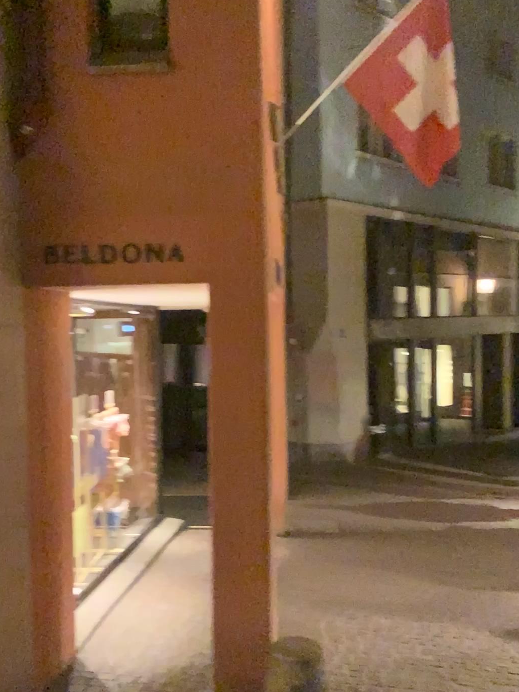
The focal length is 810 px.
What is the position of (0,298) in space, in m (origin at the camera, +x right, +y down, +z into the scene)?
(-1.18, -0.22, 3.64)

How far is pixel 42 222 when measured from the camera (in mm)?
3981

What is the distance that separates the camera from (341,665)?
4.67 m

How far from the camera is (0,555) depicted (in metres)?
3.61

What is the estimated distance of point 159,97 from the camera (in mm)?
3939

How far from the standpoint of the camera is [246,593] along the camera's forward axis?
13.2 ft

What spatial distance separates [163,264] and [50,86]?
103 cm

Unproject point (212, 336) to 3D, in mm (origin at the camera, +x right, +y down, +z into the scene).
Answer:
(-237, -50, 4076)

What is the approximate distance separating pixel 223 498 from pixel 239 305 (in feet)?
3.29

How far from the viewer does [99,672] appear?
4364 millimetres

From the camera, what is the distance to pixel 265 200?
3.91 meters

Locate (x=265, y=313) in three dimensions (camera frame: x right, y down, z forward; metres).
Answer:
(0.03, -0.16, 3.90)

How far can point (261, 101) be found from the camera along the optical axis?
3.90m

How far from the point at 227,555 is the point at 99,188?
6.41ft

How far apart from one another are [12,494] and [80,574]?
4.56 feet

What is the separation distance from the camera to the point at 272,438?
3.99m

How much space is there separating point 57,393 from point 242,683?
5.72ft
